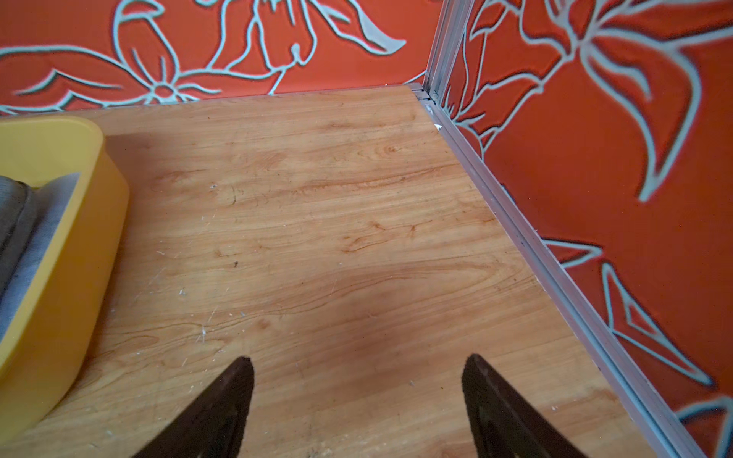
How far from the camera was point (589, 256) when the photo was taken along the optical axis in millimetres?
275

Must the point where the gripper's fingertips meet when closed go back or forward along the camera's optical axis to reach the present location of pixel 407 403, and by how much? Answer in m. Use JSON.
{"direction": "forward", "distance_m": 0.093}

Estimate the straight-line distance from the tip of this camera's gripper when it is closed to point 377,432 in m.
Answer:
0.119

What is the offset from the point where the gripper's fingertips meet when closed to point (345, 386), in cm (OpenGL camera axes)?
(-1.1, -6.3, -9.8)

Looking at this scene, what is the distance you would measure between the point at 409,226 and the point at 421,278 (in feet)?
0.192

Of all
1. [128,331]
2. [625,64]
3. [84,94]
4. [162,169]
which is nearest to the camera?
[128,331]

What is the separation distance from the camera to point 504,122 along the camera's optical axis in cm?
35.9

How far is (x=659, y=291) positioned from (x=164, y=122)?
583mm

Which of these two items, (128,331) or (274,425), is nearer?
(274,425)

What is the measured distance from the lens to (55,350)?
0.159m

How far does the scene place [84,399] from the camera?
7.08 inches

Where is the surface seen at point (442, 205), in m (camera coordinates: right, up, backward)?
(0.097, 0.021, -0.300)

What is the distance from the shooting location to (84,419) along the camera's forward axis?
0.569 feet

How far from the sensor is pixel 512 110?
34.4 centimetres

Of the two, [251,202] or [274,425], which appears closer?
[274,425]

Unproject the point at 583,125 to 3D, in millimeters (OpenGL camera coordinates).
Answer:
(228, 94, -261)

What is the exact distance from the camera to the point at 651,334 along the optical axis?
0.767 ft

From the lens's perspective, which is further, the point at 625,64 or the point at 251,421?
the point at 625,64

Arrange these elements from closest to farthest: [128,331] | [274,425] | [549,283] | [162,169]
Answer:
[274,425] < [128,331] < [549,283] < [162,169]

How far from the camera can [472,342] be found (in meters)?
0.216

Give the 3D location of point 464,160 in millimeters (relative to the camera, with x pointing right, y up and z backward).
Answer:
(152, 86, -371)

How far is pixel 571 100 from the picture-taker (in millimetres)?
270

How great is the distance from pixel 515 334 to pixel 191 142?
0.419 m

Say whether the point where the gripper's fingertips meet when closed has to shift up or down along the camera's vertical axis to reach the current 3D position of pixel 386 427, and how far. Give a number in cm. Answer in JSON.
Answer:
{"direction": "down", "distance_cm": 8.2}

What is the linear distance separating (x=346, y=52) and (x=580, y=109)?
336mm

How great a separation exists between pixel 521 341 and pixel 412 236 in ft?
0.417

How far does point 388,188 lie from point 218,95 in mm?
330
